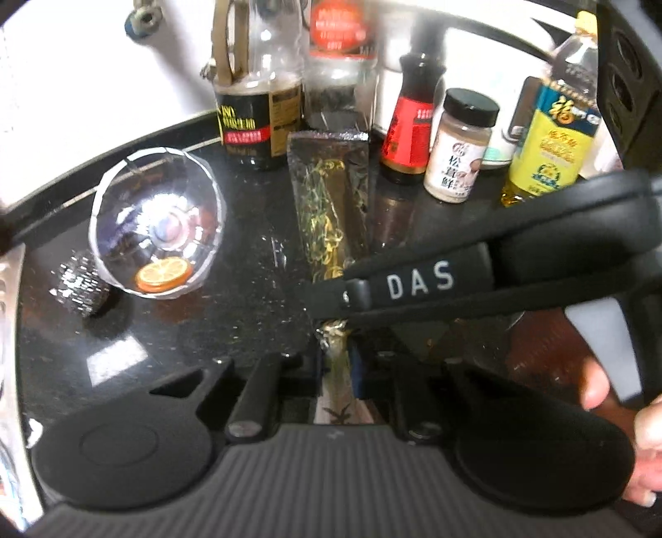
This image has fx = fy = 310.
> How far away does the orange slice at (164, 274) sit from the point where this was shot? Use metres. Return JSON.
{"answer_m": 0.208}
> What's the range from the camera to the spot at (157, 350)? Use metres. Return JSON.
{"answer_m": 0.188}
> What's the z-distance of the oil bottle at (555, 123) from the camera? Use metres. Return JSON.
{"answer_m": 0.222}
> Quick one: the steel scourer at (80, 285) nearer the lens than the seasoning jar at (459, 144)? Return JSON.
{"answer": true}
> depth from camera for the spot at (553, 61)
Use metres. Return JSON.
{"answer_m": 0.191}
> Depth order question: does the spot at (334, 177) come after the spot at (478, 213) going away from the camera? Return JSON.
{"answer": false}
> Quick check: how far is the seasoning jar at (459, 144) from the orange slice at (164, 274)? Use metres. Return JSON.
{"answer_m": 0.287}
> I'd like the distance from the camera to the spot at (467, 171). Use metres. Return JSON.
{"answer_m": 0.288}
